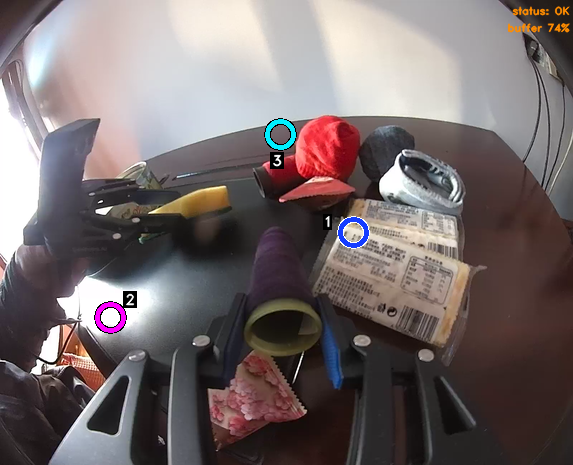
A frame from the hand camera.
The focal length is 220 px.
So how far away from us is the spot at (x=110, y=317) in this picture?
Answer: roughly 19.7 centimetres
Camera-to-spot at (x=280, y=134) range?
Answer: roughly 41.5 centimetres
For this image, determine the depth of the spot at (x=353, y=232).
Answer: roughly 14.4 centimetres
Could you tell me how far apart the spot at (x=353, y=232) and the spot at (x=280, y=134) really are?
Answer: roughly 35.1 centimetres
